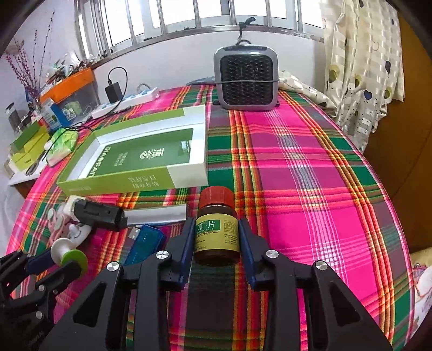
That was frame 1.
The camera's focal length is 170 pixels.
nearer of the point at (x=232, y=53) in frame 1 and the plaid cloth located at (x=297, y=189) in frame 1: The plaid cloth located at (x=297, y=189) in frame 1.
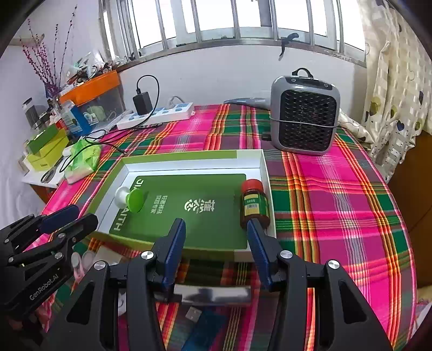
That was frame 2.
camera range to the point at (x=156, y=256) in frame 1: 0.08 m.
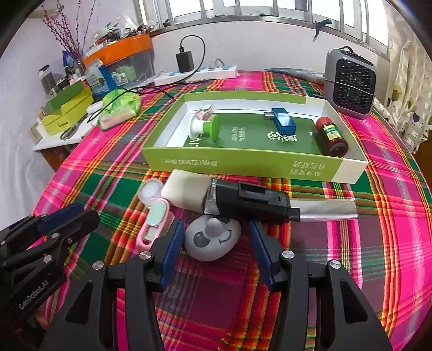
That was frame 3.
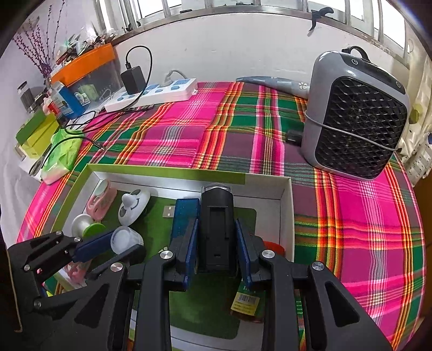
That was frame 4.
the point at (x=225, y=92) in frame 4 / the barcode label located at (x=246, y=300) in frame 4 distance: 0.34 m.
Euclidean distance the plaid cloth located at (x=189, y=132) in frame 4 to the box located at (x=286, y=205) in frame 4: 0.16 m.
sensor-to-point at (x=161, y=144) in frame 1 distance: 0.25 m.
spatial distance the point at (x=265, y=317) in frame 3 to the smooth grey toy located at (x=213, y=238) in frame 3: 0.07 m.
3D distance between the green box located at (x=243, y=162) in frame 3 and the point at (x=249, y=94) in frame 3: 0.14 m.
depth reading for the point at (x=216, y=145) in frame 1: 0.23 m.
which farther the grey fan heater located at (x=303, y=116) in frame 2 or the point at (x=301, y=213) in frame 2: The grey fan heater located at (x=303, y=116) in frame 2.
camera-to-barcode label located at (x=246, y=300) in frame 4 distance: 0.08 m.
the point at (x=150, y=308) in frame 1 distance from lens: 0.04 m.
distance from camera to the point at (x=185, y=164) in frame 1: 0.16 m.
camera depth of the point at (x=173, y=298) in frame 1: 0.11 m.
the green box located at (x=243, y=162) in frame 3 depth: 0.15 m.
